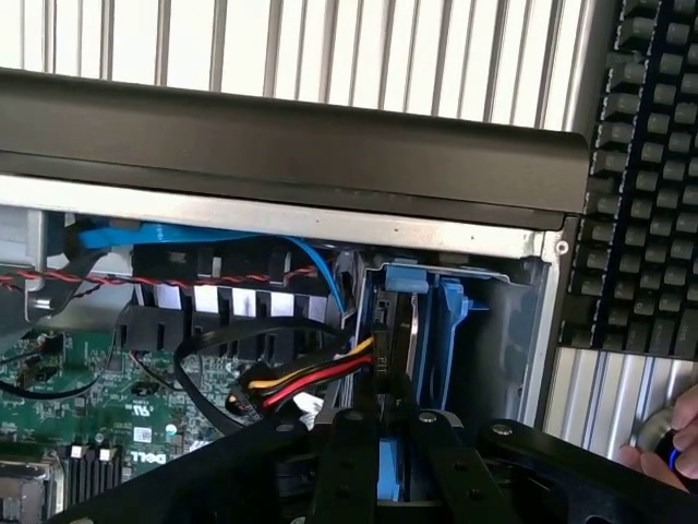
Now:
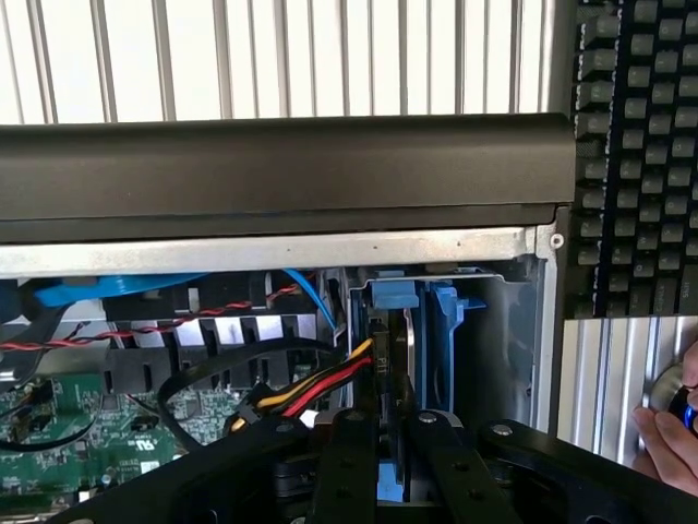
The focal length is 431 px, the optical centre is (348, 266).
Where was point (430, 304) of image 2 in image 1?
[436, 301]
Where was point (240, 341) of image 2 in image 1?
[252, 314]
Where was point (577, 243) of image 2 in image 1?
[582, 273]
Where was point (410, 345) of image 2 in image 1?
[413, 335]
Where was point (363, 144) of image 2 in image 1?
[398, 135]
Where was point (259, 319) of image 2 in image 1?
[273, 295]
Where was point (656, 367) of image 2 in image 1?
[646, 408]
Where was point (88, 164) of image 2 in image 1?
[152, 119]
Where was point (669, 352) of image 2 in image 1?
[661, 395]
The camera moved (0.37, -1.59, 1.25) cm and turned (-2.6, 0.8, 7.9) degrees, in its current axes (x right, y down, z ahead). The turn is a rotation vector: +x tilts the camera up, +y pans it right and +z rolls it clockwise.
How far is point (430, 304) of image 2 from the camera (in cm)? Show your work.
Same point in image 1: (436, 301)
Lens distortion: small
With the camera's turn undone = (436, 301) rotated by (2.6, -0.8, -7.9) degrees = (432, 269)
Parallax in y = 269 - 304 = -35 px
Pixels from centre = 269 - 266 = 3 px
Depth = (focal length * move down - pixels from centre * move ahead) / parallax = (431 * (-1.59) - 3 * 1.25) / (-35) = (-685.29 - 3.75) / (-35) = -689.04 / (-35) = 19.7 cm
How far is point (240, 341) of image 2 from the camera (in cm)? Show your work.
Same point in image 1: (252, 314)
Lens distortion: small
With the camera's turn undone = (252, 314) rotated by (2.6, -0.8, -7.9) degrees = (252, 308)
Parallax in y = 308 - 341 = -33 px
Pixels from centre = 308 - 266 = 42 px
Depth = (focal length * move down - pixels from centre * move ahead) / parallax = (431 * (-1.59) - 42 * 1.25) / (-33) = (-685.29 - 52.5) / (-33) = -737.79 / (-33) = 22.4 cm
